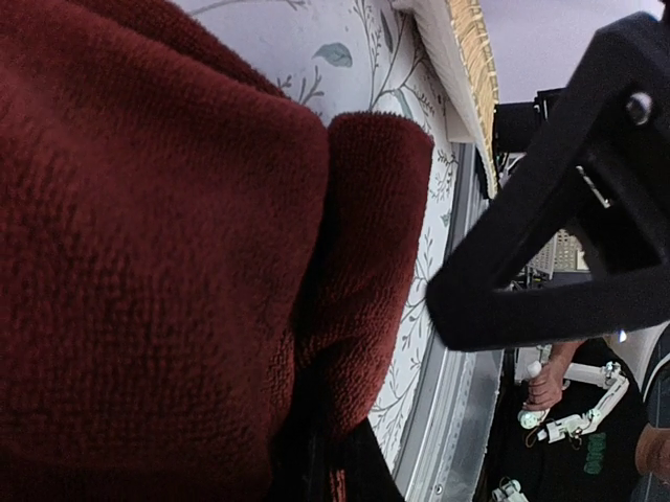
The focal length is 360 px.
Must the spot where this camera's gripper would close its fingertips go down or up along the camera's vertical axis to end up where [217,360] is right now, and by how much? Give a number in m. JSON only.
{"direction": "up", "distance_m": 0.032}

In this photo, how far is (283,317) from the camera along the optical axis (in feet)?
0.258

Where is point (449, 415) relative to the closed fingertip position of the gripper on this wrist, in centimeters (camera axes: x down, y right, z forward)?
(9.4, 10.1, 17.7)

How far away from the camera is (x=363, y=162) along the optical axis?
80mm

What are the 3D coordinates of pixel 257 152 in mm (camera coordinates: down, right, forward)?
(-18, -15, 67)

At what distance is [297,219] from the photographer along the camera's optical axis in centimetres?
7.5

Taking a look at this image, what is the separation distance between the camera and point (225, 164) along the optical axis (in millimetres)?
63

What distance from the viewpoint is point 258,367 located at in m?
0.071

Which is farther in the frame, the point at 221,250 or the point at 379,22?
the point at 379,22

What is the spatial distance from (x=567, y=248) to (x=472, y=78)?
677mm

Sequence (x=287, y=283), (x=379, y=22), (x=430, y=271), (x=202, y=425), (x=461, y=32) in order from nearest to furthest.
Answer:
1. (x=202, y=425)
2. (x=287, y=283)
3. (x=379, y=22)
4. (x=430, y=271)
5. (x=461, y=32)

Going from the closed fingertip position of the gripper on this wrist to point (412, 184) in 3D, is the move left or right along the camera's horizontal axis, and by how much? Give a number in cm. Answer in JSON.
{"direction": "right", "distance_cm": 1.8}

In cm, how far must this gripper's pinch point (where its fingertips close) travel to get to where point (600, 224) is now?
11.0

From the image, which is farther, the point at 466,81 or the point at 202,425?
the point at 466,81

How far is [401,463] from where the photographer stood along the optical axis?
206mm

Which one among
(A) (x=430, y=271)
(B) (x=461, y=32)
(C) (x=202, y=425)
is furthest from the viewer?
(B) (x=461, y=32)

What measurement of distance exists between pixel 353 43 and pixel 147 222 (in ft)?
0.388

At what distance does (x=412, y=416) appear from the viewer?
0.702 ft

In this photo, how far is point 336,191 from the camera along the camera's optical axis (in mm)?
83

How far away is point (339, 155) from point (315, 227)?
0.060 ft

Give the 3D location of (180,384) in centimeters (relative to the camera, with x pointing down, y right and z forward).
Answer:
(2.2, -2.5, 5.1)

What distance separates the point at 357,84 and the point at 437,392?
0.683 ft

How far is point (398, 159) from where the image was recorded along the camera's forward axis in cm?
7.7

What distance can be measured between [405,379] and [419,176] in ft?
0.436

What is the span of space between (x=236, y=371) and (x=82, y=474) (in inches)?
1.36

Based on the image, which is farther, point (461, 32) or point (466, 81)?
point (461, 32)

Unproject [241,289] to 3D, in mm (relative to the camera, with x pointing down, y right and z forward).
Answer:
(8, -17, 65)
